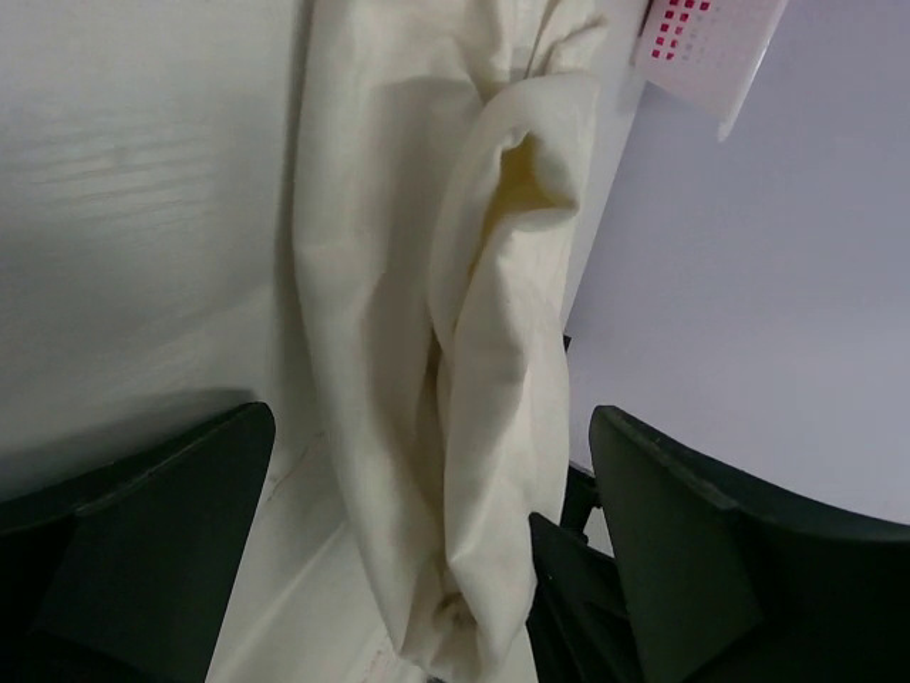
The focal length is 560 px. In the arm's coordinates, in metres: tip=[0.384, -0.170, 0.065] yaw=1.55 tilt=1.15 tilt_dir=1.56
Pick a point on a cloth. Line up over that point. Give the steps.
Cloth: pixel (447, 113)
Going straight down, the gripper lands at: (364, 389)
Error right in the picture ≈ 0.066 m
Error up in the picture ≈ 0.048 m
Picture right, in the arm's axes = (cos(yaw), sin(yaw)) = (cos(1.55), sin(1.55)) = (0.021, 1.000)
Picture up, in the arm's axes = (-sin(yaw), cos(yaw)) = (-1.000, 0.021)
Move = error right × picture right + error up × picture up = 0.066 × (0.021, 1.000) + 0.048 × (-1.000, 0.021) = (-0.047, 0.067) m
New position = tip + move = (0.384, -0.170) + (-0.047, 0.067) = (0.337, -0.103) m
Distance to move = √((-0.047)² + 0.067²) = 0.082 m
Lined up to begin with (within 0.02 m)? 0.082 ≥ 0.02, so no
